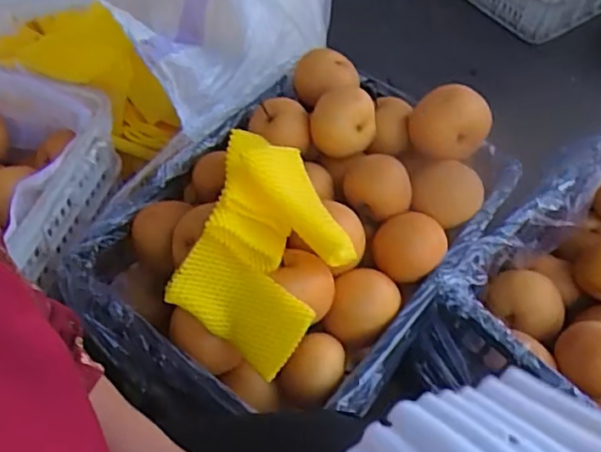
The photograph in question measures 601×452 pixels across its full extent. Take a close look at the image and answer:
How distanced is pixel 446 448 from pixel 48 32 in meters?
0.650

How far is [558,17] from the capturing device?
4.371 ft

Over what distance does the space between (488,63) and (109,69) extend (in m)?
0.992

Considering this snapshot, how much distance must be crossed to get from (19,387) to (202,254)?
351 millimetres

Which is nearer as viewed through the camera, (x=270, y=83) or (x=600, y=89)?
(x=270, y=83)

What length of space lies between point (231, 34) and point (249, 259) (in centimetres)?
34.6

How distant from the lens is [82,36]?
28.83 inches

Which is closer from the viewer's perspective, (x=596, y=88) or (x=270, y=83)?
(x=270, y=83)

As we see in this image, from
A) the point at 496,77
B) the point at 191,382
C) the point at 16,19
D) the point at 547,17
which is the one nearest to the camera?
the point at 191,382

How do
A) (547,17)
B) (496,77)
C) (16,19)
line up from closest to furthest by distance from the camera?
1. (16,19)
2. (547,17)
3. (496,77)

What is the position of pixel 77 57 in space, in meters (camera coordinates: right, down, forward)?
(-0.268, -0.203, 0.759)

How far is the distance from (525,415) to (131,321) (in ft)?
1.333

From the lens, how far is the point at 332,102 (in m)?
0.758

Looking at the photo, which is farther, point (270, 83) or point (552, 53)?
point (552, 53)

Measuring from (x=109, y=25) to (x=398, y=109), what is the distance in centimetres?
35.5

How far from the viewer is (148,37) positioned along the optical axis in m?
0.734

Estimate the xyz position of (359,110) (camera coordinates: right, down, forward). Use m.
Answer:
(0.069, -0.134, 0.733)

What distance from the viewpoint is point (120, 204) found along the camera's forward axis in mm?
707

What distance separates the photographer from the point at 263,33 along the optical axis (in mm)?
823

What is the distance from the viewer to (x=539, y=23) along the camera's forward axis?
52.69 inches

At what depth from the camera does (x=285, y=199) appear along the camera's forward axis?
0.628m

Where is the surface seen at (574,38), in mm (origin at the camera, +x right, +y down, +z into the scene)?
(594, -406, 1368)

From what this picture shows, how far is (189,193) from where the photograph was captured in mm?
757
